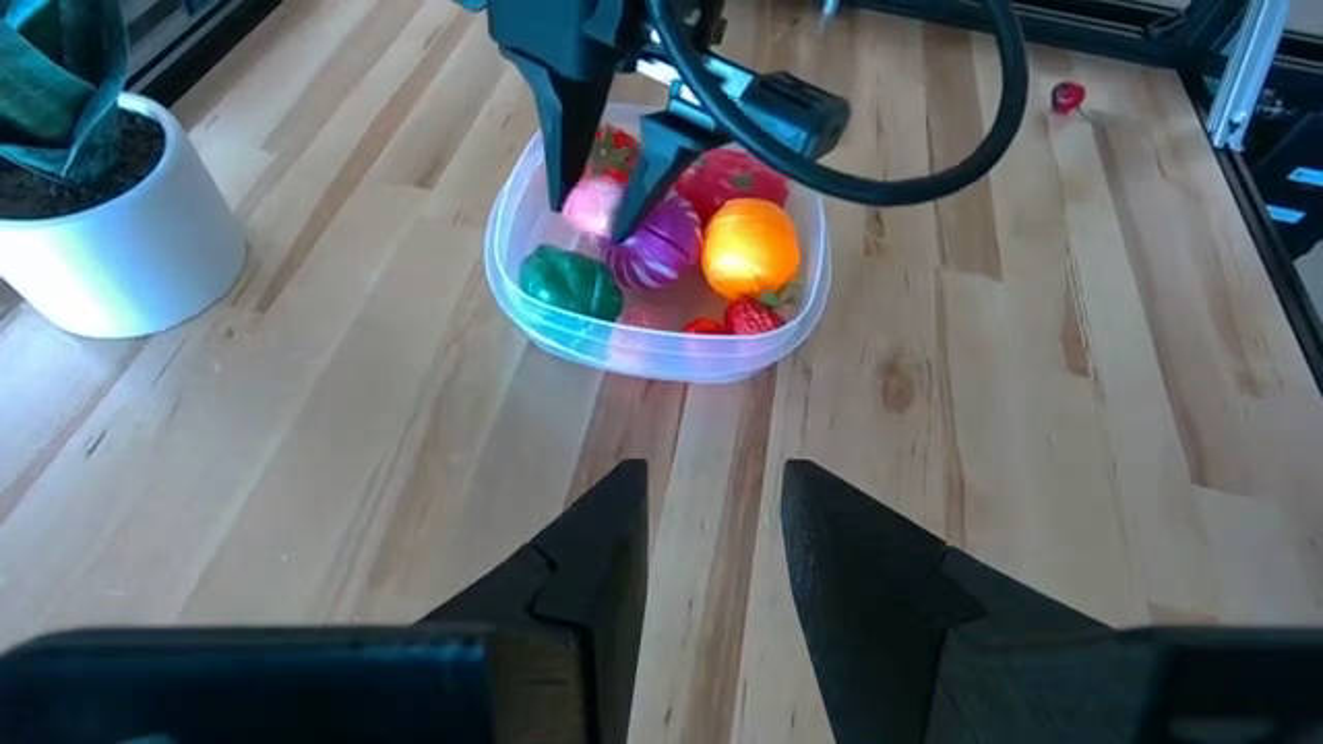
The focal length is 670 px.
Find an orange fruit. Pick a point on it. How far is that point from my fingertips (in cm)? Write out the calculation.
Where the fingertips would meet: at (728, 495), depth ≈ 11.0 cm
Orange fruit: at (749, 246), depth ≈ 32.6 cm
Forward = object depth − fingertip depth = 32.6 − 11.0 = 21.6 cm
Right of the fingertips ≈ 3.0 cm
Down from the fingertips ≈ -8.3 cm
Distance = √(forward² + right² + down²) = √(21.6² + 3.0² + (-8.3)²) = 23.3 cm
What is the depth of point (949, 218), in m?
0.426
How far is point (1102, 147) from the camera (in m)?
0.493
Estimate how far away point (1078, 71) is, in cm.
55.3
